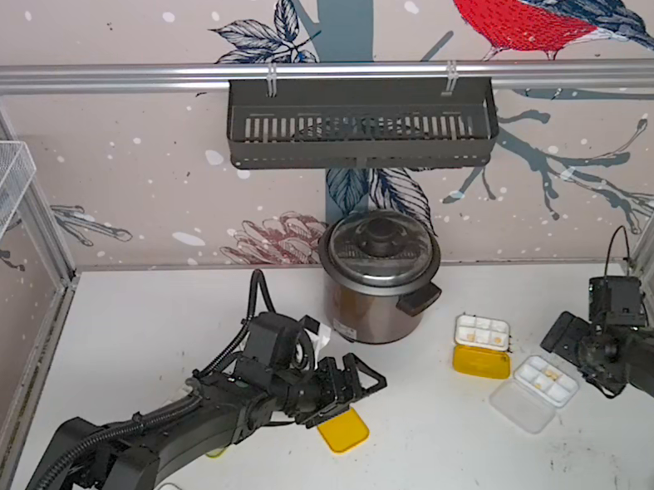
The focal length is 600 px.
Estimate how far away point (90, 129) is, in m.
1.037
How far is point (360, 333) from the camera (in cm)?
106.0
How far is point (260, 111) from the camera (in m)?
0.961
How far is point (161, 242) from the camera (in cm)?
123.7
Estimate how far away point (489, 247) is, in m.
1.259
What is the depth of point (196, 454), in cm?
61.2
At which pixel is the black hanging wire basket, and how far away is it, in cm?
(452, 122), 95.8 cm
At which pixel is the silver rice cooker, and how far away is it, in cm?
(378, 265), 98.3 cm
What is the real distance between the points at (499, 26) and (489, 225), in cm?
39.3
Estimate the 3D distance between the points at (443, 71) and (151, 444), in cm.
72.8
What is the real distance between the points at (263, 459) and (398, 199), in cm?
56.0
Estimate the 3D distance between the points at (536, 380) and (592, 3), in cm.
59.6
